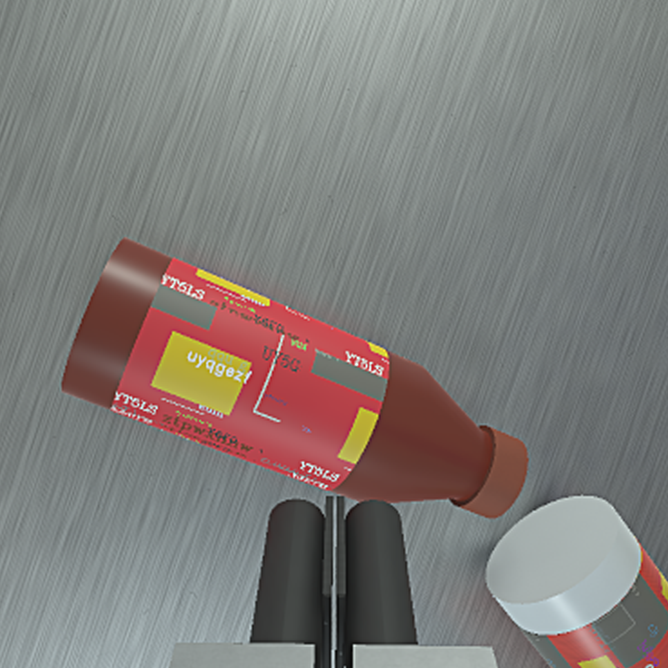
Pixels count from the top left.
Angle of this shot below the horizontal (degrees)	77 degrees
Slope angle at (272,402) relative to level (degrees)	9 degrees
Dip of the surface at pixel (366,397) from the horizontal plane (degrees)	19 degrees
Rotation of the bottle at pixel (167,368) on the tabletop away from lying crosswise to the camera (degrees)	23 degrees
